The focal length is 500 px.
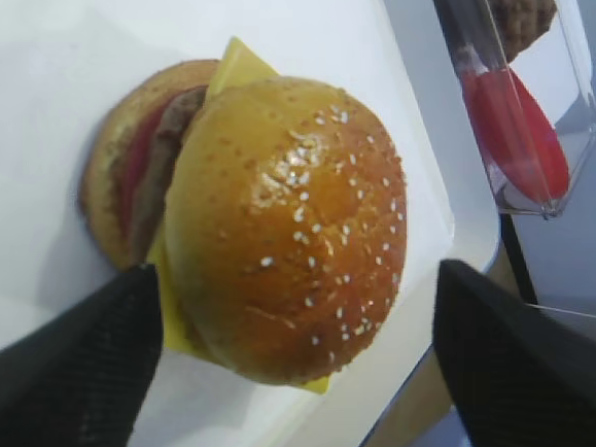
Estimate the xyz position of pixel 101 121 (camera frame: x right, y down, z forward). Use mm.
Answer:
(-63, -33, 161)

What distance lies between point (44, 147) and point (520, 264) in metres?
2.024

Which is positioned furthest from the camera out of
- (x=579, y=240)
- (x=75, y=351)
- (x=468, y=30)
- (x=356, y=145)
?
(x=579, y=240)

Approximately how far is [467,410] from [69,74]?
14.3cm

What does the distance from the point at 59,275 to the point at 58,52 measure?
0.222 feet

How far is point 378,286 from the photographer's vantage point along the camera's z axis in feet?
0.440

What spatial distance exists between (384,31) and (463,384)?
0.218m

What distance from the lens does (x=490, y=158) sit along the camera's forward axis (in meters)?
0.322

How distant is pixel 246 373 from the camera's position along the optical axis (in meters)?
0.130

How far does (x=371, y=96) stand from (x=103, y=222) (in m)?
0.164

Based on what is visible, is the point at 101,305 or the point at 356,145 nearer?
the point at 101,305

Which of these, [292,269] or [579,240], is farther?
[579,240]

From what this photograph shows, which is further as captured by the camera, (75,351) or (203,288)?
(203,288)

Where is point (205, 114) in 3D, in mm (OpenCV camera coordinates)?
(-24, -28, 129)

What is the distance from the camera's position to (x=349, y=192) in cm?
12.5

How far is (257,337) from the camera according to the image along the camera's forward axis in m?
0.120

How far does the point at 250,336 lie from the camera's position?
12.0cm

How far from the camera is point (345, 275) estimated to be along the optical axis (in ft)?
0.404

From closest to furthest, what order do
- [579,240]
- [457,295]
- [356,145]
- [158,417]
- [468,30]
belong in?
[457,295]
[356,145]
[158,417]
[468,30]
[579,240]

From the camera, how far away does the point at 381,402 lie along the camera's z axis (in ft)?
0.718

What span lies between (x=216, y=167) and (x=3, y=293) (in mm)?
74

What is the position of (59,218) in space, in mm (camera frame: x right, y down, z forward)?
(-71, -1, 151)

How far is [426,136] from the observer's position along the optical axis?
299mm
